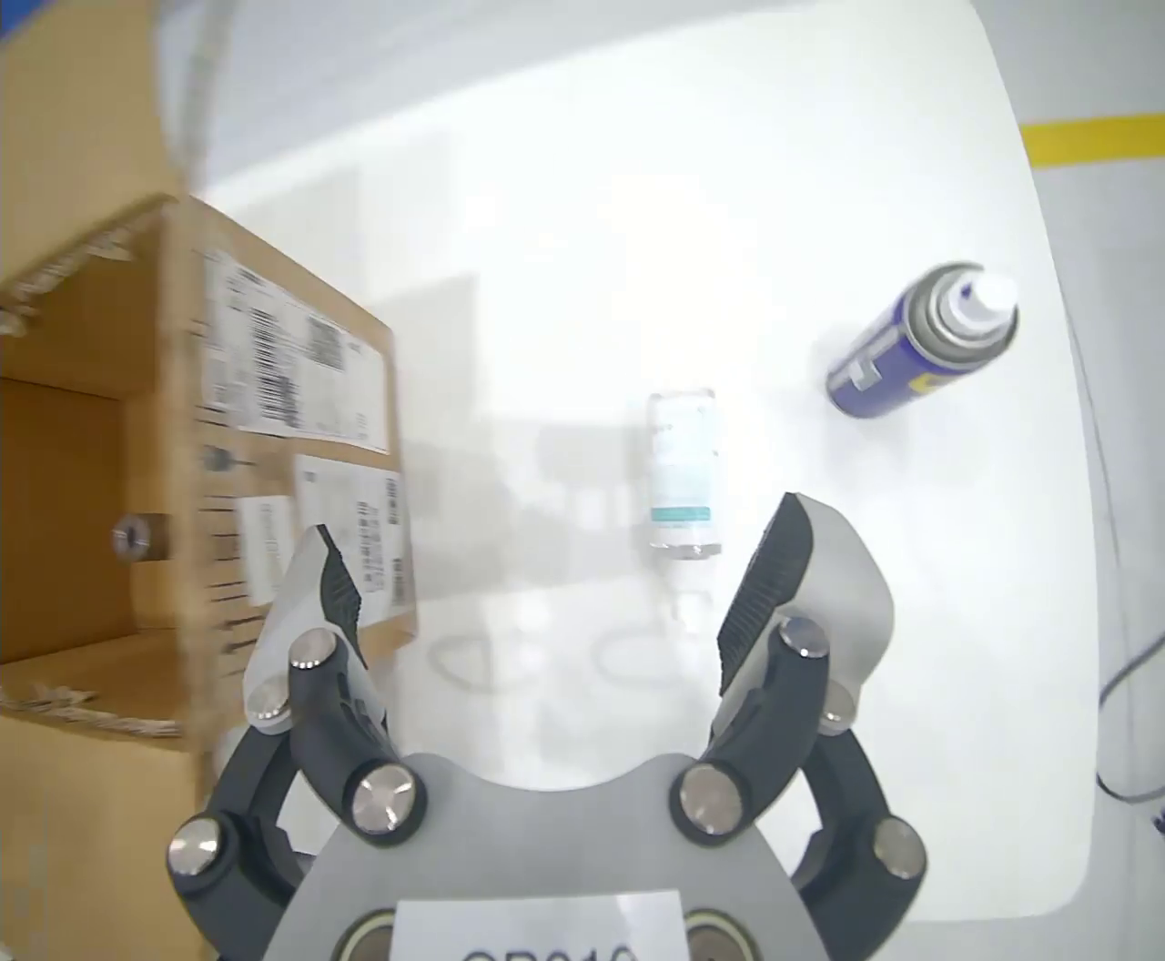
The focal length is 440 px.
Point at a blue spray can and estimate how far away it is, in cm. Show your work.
Location: (921, 353)
Edge pixels: (894, 303), (950, 383)
Apparent size = sqrt((950 - 894)^2 + (383 - 303)^2) = 98 px
True size: about 4.0 cm
Depth = focal length * true size / apparent size = 440 * 4.0 / 98 = 18.0 cm
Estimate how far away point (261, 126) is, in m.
0.381
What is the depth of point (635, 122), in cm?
29.6
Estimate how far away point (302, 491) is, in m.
0.230
